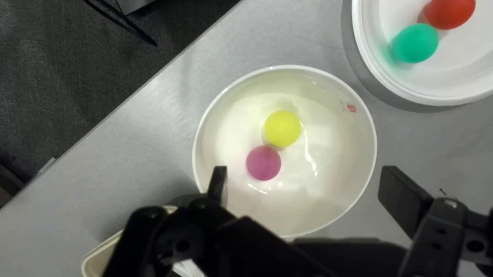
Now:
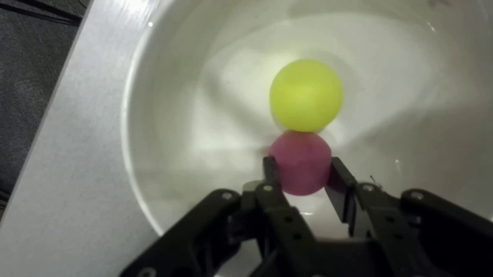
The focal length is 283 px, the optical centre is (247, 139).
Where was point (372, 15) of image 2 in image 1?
[319, 104]
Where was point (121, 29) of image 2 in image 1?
[195, 67]
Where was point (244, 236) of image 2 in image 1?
on the gripper
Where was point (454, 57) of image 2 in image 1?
[347, 134]
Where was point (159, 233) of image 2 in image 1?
[194, 175]
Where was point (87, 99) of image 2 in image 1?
[159, 96]
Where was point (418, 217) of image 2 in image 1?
on the gripper
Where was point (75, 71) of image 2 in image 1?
[160, 79]
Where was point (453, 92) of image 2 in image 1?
[345, 150]
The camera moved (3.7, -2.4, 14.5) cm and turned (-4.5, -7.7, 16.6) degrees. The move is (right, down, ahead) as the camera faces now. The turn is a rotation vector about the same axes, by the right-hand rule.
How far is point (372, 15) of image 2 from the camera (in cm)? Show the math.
Same point in image 1: (319, 104)
Lens distortion: small
Without the rotation = (319, 104) rotated by (4.5, 7.7, -16.6) degrees = (345, 53)
Parallax in y = 53 − 15 = 38 px
Pixels from centre = 53 − 139 = -86 px
Depth = (focal length × move down − pixels from centre × move ahead) ÷ parallax = (283 × (-2.4) − (-86) × 14.5) ÷ 38 = (-679.2 − (-1247)) ÷ 38 = 567.8 ÷ 38 = 14.9 cm
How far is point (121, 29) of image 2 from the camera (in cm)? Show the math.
Same point in image 1: (195, 67)
Lens distortion: small
Without the rotation = (195, 67) rotated by (4.5, 7.7, -16.6) degrees = (211, 57)
Parallax in x = 211 − 121 = 90 px
Pixels from centre = 211 − 247 = -36 px
Depth = (focal length × move right − pixels from centre × move ahead) ÷ parallax = (283 × 3.7 − (-36) × 14.5) ÷ 90 = (1047.1 − (-522)) ÷ 90 = 1569.1 ÷ 90 = 17.4 cm
